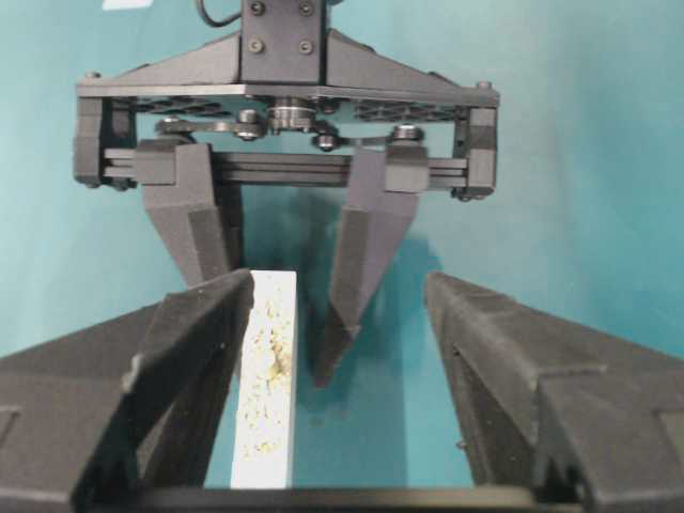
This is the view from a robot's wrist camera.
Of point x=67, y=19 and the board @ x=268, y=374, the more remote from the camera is point x=67, y=19.
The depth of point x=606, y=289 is 302 mm.
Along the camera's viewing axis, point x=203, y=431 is 131 mm out.
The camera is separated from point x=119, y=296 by 292 mm.
